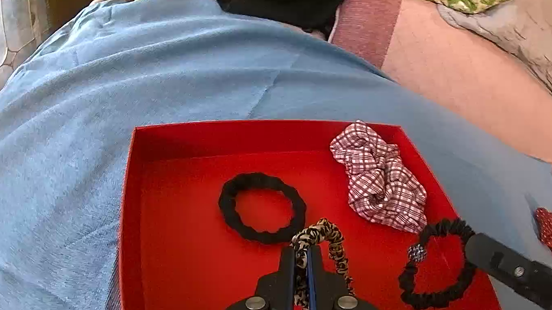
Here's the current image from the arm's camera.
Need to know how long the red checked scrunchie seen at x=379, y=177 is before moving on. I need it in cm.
9.9 centimetres or so.
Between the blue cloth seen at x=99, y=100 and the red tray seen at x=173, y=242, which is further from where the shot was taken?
the blue cloth
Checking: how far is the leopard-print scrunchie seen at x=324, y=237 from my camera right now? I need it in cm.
That's 13.5 centimetres.
